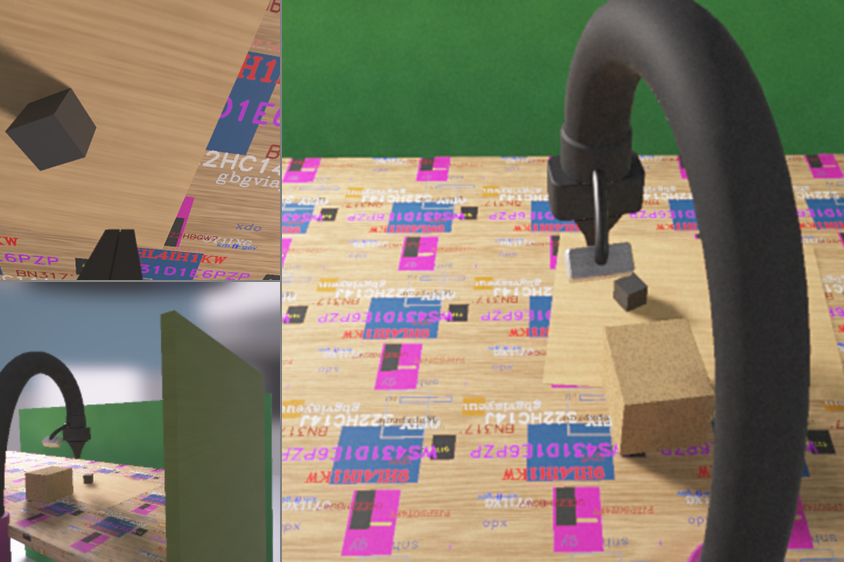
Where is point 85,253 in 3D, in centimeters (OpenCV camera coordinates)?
(-5.1, 10.9, 27.9)

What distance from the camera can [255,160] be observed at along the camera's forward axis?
0.634 feet

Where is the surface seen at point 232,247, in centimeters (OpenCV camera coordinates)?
(8.8, 10.2, 25.8)

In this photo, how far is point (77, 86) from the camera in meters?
0.171

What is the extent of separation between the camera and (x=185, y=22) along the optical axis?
14.3 centimetres

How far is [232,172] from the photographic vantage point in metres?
0.202

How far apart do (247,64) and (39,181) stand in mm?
170

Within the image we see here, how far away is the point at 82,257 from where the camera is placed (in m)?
0.284

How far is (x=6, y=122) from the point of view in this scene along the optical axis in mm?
192

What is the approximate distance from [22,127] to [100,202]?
100mm

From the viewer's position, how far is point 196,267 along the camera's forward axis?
28.3 centimetres

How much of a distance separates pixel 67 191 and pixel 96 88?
9.4 centimetres

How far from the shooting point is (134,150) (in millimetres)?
196

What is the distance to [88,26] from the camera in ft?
0.491

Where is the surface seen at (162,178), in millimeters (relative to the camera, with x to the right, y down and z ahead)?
(17, 29, 210)
